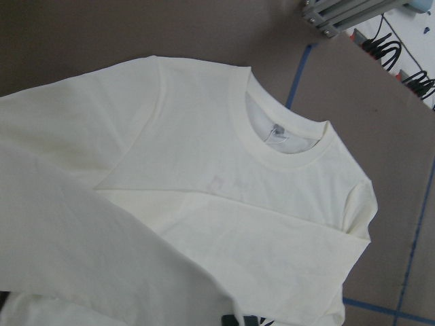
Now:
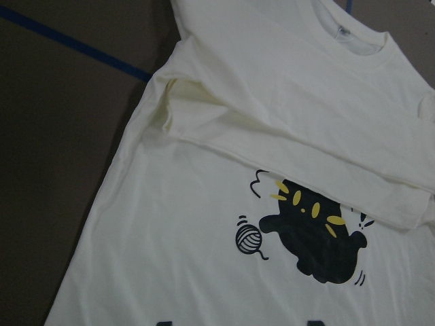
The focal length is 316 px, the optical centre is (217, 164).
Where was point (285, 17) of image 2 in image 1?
[211, 128]
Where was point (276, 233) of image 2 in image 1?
out of view
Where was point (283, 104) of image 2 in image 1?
[197, 222]
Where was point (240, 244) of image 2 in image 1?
out of view
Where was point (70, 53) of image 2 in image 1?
out of view
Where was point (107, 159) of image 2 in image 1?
out of view
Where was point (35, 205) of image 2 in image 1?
out of view
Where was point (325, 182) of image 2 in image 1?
[232, 290]
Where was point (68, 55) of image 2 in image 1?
out of view
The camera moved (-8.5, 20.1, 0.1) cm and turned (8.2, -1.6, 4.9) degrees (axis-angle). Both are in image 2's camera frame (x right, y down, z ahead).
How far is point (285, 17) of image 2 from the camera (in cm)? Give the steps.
Same point in image 1: (211, 128)
Lens distortion: small
Without the rotation = (211, 128) rotated by (-8.2, 1.6, -4.9) degrees = (219, 174)
Parallax in y = 174 − 17 = 157 px
Pixels from centre = 174 − 164 = 10 px
Depth = (focal length × move down − pixels from centre × move ahead) / parallax = (316 × 20.1 − 10 × 0.1) / 157 = (6351.6 − 1) / 157 = 6350.6 / 157 = 40.4 cm
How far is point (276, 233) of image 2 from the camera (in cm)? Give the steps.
Same point in image 1: out of view, so can't triangulate
Estimated depth ≈ 35.0 cm
